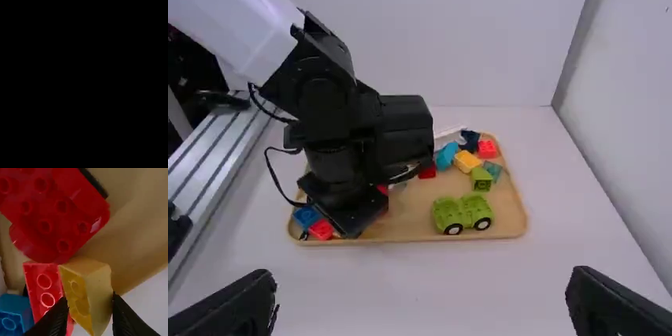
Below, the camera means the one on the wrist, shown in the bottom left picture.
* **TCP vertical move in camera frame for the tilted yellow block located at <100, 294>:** up
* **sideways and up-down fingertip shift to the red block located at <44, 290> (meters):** left: 0.03, up: 0.00
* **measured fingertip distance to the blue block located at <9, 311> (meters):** 0.06
